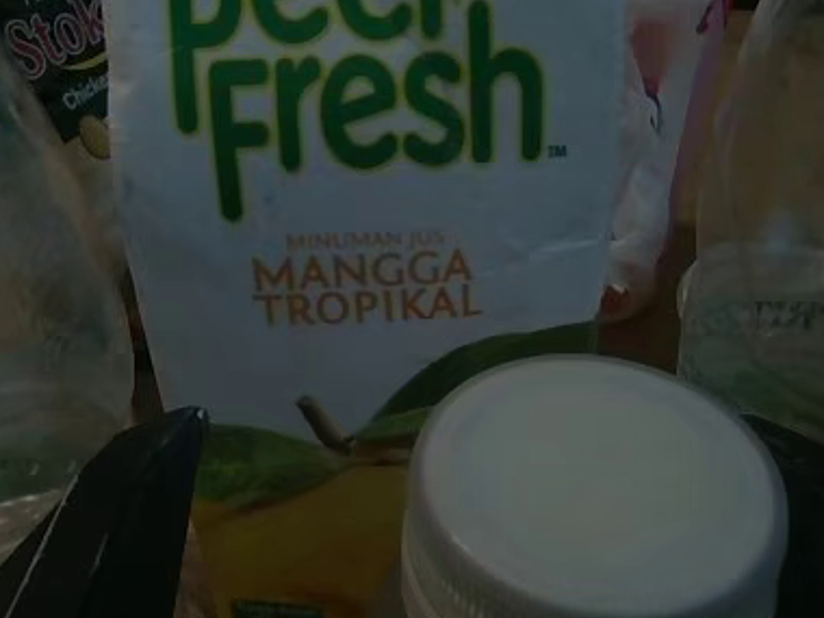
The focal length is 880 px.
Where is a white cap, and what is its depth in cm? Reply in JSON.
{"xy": [595, 521], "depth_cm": 7.5}
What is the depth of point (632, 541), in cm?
7.5
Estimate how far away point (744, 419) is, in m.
0.087
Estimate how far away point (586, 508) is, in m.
0.076
